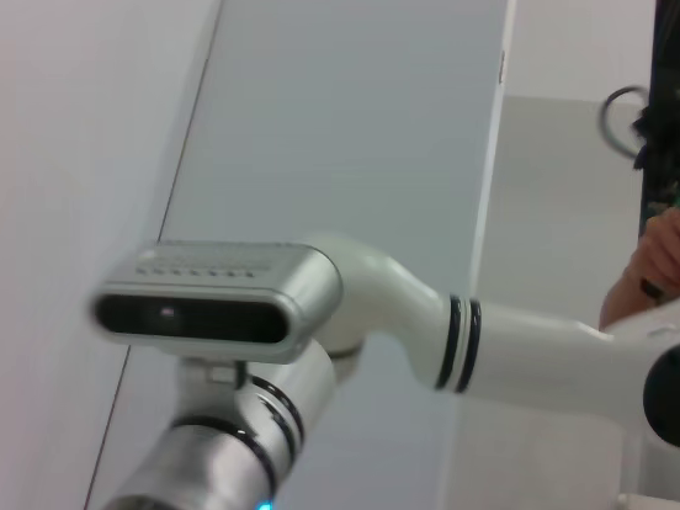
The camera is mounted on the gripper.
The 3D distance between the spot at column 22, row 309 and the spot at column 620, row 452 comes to 1.41 meters.
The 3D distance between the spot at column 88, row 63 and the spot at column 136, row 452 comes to 0.42 meters.
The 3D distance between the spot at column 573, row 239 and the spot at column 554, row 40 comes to 0.62 meters.
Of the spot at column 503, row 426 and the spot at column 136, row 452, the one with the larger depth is the spot at column 503, row 426.
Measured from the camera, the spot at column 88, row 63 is 0.74 meters away.
